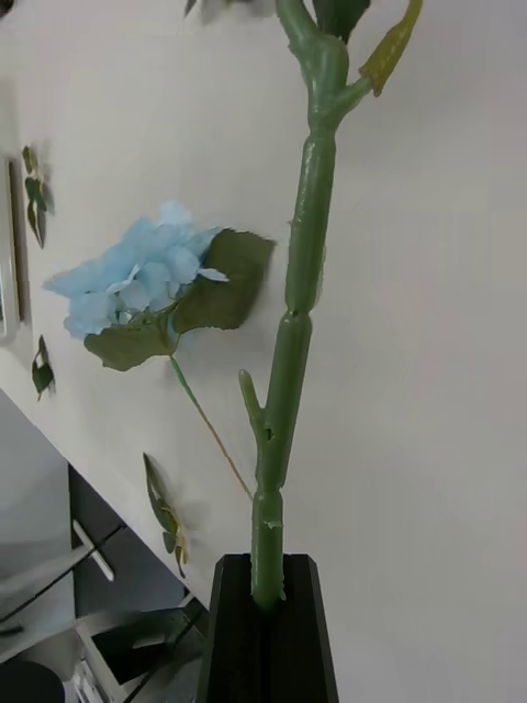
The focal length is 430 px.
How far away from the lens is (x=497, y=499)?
0.803 ft

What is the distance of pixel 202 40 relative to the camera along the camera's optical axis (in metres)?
0.359

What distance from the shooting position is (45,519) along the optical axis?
9.993 feet

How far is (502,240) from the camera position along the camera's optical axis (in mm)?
223

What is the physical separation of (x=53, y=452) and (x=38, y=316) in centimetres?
252.3

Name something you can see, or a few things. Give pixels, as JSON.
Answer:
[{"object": "blue flower", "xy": [136, 276]}]

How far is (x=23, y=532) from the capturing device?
2.951 m

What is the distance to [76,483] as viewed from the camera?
3052mm

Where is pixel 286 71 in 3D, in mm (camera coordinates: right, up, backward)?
(20, 200, -304)

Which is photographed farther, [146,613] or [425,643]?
[146,613]

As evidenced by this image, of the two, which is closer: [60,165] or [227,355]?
[227,355]

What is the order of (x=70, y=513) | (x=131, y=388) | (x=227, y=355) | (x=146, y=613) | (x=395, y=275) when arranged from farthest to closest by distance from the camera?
(x=70, y=513), (x=146, y=613), (x=131, y=388), (x=227, y=355), (x=395, y=275)

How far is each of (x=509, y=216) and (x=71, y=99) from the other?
1.832 ft

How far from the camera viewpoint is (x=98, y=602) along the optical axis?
3.131 m

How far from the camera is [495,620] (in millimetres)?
257

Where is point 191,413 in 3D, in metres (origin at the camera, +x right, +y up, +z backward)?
(-0.071, -0.064, -0.461)

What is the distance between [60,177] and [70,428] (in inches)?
16.12

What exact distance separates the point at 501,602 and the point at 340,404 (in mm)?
152
